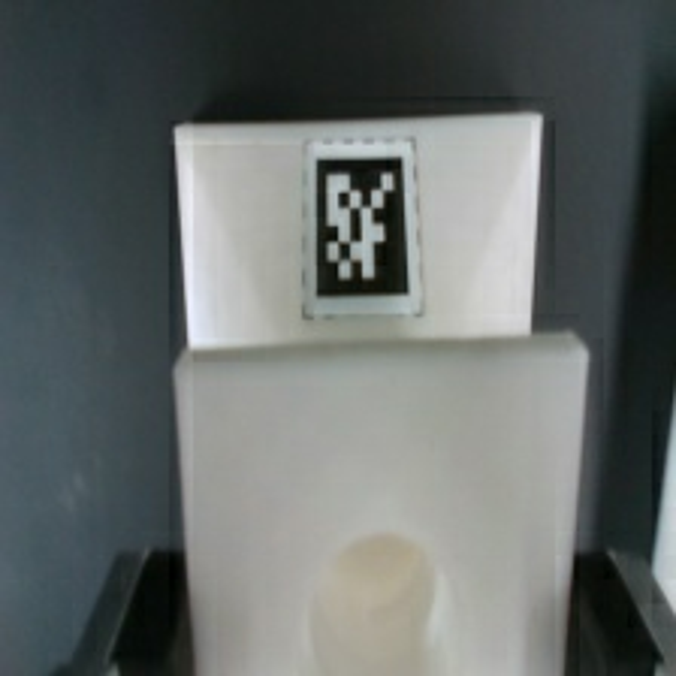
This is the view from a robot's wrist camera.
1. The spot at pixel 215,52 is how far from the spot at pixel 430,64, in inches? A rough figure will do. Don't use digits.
Two inches
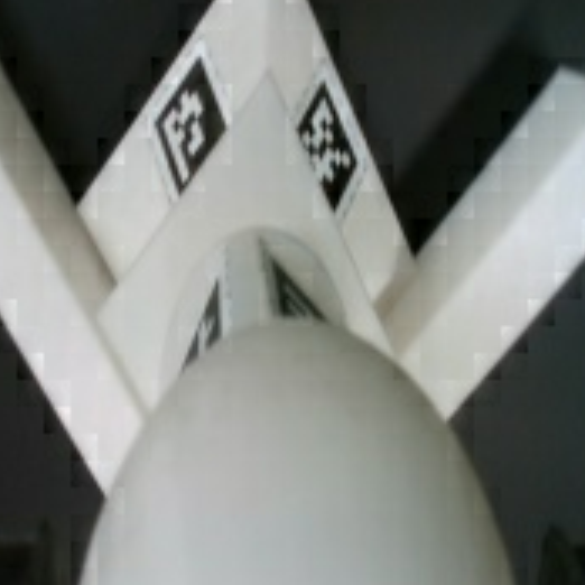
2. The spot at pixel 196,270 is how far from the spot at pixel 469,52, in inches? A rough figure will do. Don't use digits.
Five inches
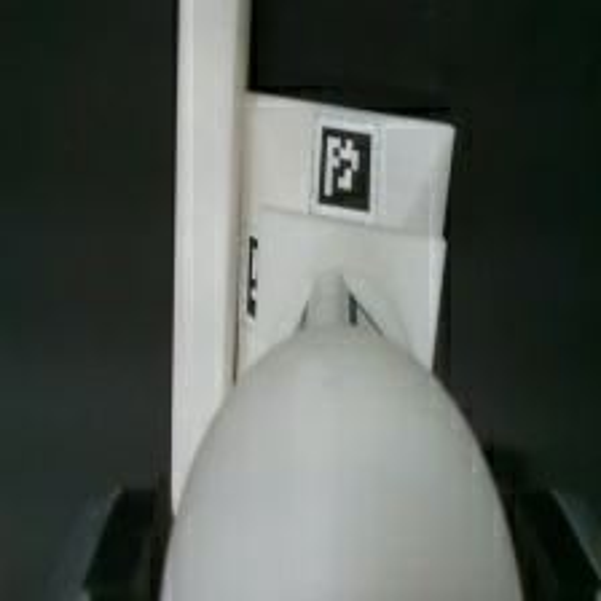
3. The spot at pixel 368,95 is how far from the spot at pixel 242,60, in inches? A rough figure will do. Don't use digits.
Two inches
